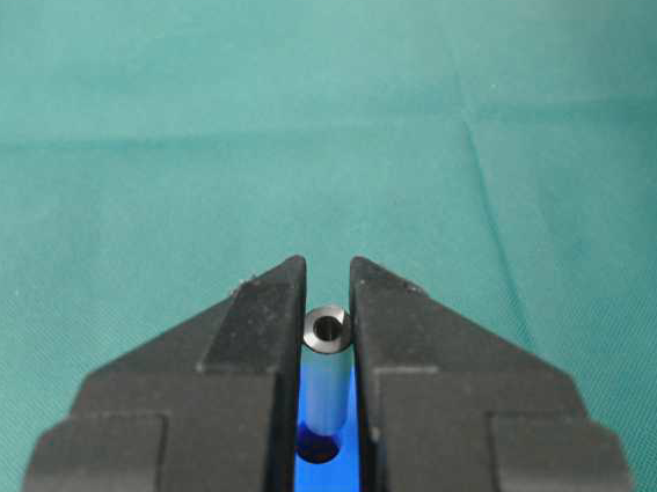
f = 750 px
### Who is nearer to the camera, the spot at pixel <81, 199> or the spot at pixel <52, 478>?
the spot at pixel <52, 478>

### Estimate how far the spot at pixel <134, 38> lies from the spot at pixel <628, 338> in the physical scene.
approximately 0.259 meters

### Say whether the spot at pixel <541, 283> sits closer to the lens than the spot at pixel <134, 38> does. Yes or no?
yes

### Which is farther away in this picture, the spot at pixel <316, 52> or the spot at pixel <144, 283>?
the spot at pixel <316, 52>

